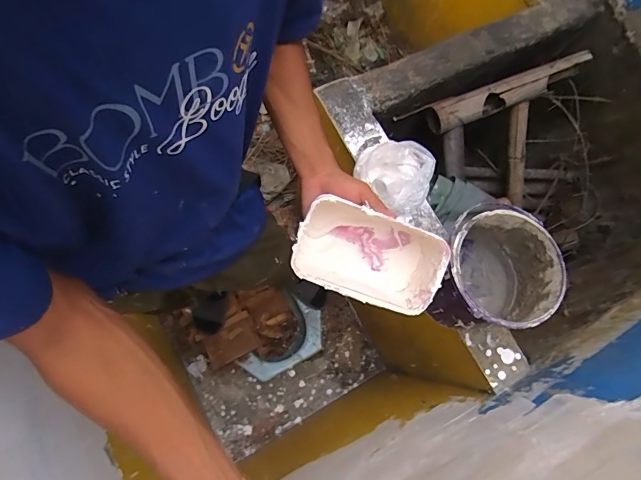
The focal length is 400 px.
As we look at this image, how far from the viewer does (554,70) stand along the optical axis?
1.108m

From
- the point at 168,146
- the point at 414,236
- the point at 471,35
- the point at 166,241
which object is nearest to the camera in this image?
the point at 168,146

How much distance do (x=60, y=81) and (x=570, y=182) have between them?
1.568 m

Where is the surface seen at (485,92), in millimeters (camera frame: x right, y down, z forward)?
(446, -400, 1076)

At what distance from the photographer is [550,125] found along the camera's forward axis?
1.279m

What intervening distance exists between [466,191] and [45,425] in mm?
1035

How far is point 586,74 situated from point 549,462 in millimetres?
1219

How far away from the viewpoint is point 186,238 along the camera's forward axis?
0.491 meters

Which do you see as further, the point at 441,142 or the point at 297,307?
the point at 297,307

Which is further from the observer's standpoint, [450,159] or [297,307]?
[297,307]

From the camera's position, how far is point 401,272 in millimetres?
581

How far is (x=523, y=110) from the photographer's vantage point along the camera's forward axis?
1.172 meters

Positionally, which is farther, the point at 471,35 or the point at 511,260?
the point at 471,35

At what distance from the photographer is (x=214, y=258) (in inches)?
24.47

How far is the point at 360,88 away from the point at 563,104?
68.2 centimetres

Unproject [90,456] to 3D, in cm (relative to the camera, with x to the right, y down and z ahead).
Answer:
(-34.8, 32.9, 60.2)

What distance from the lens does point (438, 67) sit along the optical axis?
0.984 m

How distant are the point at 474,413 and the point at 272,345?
3.077ft

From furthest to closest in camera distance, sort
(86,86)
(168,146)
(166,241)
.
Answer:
(166,241) > (168,146) > (86,86)

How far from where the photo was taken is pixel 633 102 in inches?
46.59

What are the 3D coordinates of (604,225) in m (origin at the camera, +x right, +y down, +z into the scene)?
(1.048, -0.053, 1.466)

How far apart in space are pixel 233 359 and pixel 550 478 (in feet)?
3.732

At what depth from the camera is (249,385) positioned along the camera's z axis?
1437 millimetres
